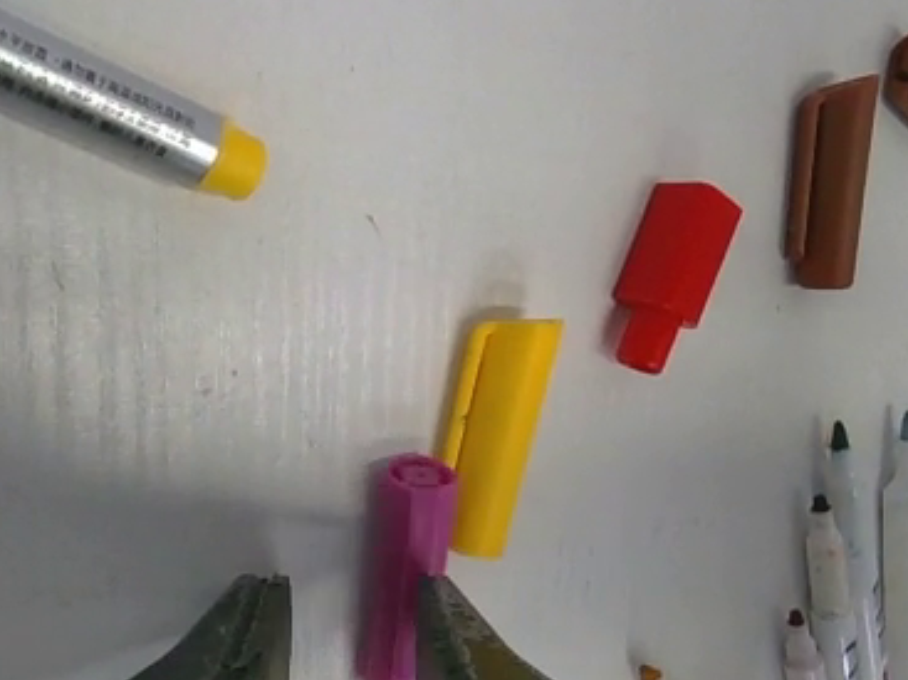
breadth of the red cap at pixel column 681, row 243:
15 mm
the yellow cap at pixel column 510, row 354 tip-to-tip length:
40 mm
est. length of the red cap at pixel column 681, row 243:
34 mm
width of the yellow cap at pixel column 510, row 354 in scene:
14 mm
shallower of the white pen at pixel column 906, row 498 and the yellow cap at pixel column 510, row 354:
the yellow cap
